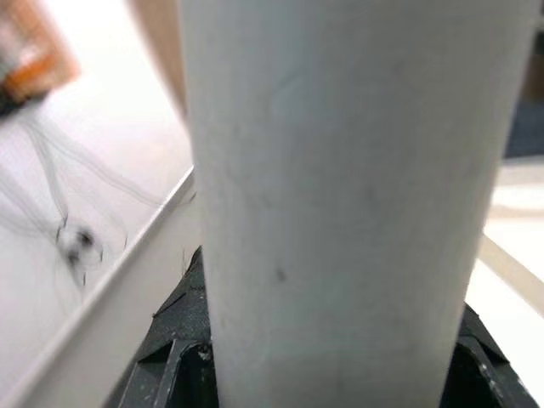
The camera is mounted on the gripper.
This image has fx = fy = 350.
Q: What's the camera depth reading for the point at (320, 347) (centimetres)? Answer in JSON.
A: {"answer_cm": 5.2}
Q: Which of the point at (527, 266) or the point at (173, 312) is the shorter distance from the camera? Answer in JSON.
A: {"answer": "point at (173, 312)"}
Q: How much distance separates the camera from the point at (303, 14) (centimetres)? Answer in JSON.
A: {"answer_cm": 3.8}
